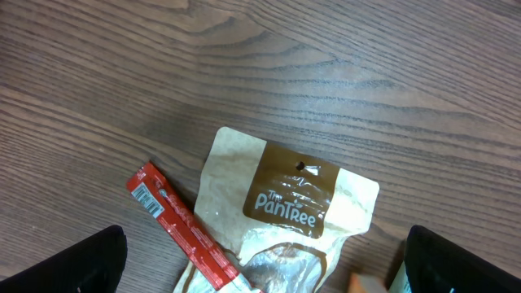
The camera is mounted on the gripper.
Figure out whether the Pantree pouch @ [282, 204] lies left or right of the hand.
right
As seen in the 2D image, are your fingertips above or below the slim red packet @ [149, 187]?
below
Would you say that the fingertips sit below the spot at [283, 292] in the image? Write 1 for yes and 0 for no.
0
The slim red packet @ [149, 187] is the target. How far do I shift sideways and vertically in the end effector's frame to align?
left by 3.8 inches; down by 2.4 inches
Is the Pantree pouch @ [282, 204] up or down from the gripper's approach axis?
down
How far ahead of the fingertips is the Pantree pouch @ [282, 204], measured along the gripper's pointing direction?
about 4.2 inches
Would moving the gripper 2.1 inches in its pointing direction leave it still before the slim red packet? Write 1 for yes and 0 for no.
1
